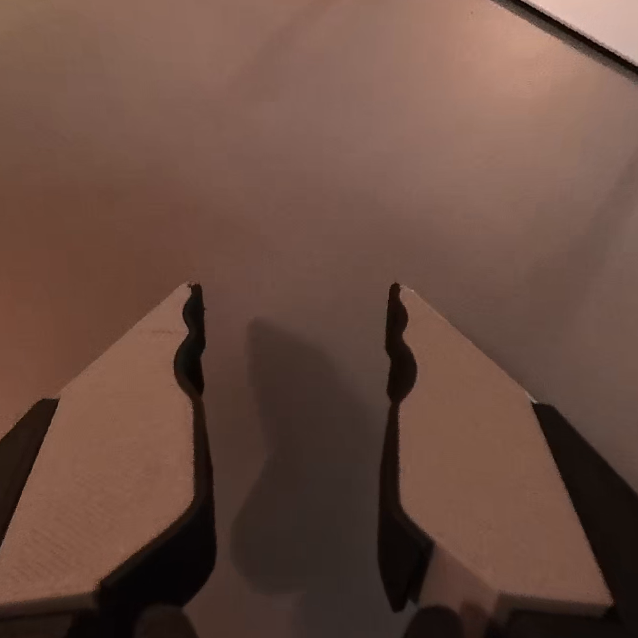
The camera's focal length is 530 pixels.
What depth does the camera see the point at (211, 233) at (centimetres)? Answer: 18.6 centimetres
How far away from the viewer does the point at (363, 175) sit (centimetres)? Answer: 20.0 centimetres
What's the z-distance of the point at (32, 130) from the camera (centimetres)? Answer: 19.8 centimetres
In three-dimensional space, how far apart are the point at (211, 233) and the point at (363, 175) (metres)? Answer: 0.061 metres
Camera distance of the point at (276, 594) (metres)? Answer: 0.142 metres
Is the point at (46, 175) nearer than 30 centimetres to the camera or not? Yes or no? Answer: yes
